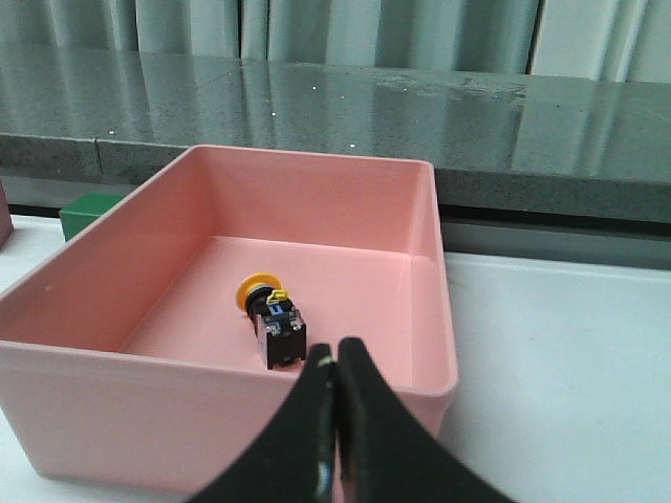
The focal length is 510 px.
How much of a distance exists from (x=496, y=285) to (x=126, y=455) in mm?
354

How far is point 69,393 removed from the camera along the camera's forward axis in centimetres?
25.2

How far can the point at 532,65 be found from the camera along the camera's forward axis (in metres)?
1.083

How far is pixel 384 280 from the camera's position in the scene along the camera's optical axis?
0.491m

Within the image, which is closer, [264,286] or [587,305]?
[264,286]

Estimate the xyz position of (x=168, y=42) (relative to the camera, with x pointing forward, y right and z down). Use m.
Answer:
(1.159, -0.365, -0.439)

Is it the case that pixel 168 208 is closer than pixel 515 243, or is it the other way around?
pixel 168 208

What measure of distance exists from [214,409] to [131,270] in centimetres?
19.3

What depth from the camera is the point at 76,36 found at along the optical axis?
1174 millimetres

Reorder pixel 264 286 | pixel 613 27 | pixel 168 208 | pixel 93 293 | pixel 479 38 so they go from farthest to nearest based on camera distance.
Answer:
1. pixel 479 38
2. pixel 613 27
3. pixel 168 208
4. pixel 264 286
5. pixel 93 293

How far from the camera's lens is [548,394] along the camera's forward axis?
369 mm

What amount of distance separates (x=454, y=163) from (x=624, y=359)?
0.755 feet

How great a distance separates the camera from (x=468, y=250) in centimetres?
55.4

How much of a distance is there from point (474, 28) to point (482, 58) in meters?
0.066

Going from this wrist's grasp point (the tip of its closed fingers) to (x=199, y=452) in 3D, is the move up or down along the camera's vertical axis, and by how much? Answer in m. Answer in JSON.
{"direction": "down", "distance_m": 0.075}

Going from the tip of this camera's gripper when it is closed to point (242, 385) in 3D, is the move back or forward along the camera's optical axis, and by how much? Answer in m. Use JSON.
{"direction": "forward", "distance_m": 0.117}

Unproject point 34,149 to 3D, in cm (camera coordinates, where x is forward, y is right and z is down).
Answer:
(55.5, -31.7, -9.6)

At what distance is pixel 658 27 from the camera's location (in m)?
0.998

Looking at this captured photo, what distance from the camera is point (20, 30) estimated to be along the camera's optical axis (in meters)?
1.181

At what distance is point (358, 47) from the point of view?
110.9 centimetres

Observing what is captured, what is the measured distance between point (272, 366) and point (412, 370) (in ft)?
0.336

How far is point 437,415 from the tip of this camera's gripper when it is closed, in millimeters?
131

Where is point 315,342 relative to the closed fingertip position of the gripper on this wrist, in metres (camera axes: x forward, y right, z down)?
(0.288, -0.016, 0.049)

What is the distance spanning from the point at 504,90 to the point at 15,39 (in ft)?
3.531

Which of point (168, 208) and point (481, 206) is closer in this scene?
point (168, 208)

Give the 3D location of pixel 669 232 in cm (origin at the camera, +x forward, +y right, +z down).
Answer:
(52.7, 34.1, -0.7)

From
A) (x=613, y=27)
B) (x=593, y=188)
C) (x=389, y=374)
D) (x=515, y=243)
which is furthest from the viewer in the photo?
(x=613, y=27)
